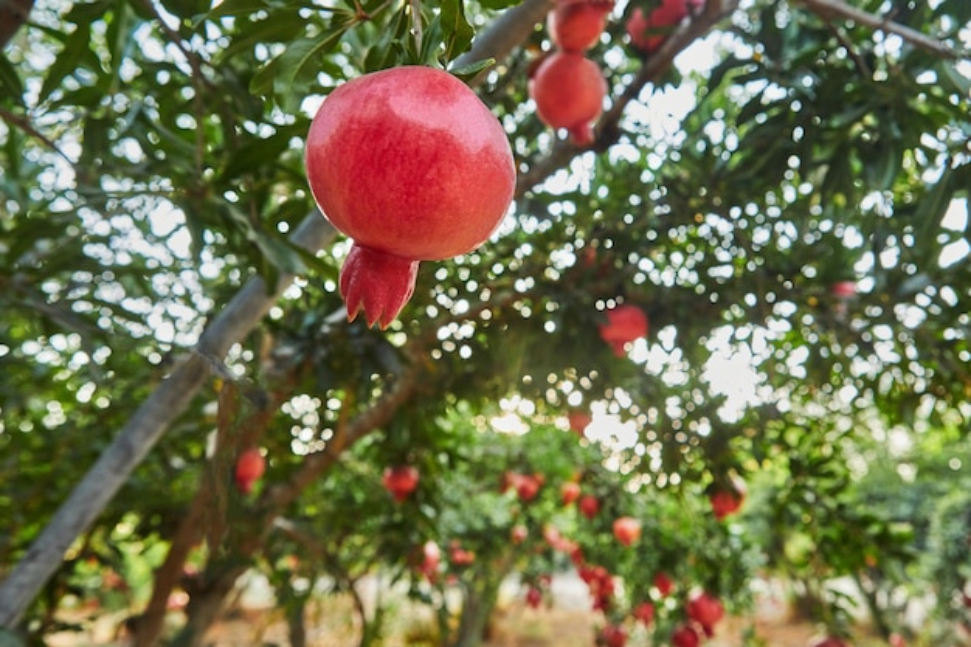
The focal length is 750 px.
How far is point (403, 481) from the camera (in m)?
2.678
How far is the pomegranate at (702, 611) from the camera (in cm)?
310.0
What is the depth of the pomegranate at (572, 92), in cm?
131.1
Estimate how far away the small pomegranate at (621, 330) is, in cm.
181.9
